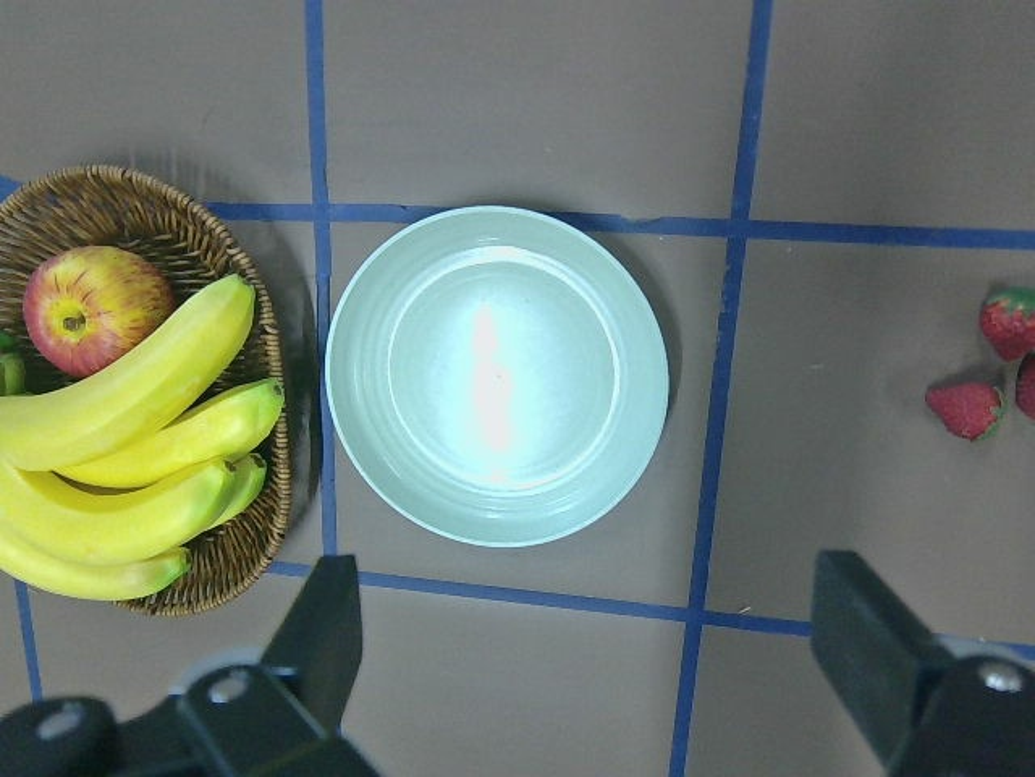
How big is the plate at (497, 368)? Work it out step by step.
Real size ~ 19.7 cm
Opposite edges: (373, 253), (619, 499)
Apparent size = sqrt((619 - 373)**2 + (499 - 253)**2) = 348 px
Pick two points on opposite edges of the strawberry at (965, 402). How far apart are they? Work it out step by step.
Real size ~ 2.9 cm
Opposite edges: (965, 382), (965, 437)
Apparent size = 437 - 382 = 55 px
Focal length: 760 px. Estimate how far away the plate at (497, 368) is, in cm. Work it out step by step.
Depth = focal length * real size / apparent size = 760 * 19.7 / 348 = 43.0 cm
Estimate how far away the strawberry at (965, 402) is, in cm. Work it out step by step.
Depth = focal length * real size / apparent size = 760 * 2.9 / 55 = 40.1 cm
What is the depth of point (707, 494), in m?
0.451
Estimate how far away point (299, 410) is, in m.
0.478
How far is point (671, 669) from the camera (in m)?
0.484
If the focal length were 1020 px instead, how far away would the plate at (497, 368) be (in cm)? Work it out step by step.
Depth = focal length * real size / apparent size = 1020 * 19.7 / 348 = 57.7 cm
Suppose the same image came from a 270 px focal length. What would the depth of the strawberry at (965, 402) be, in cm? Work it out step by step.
Depth = focal length * real size / apparent size = 270 * 2.9 / 55 = 14.2 cm
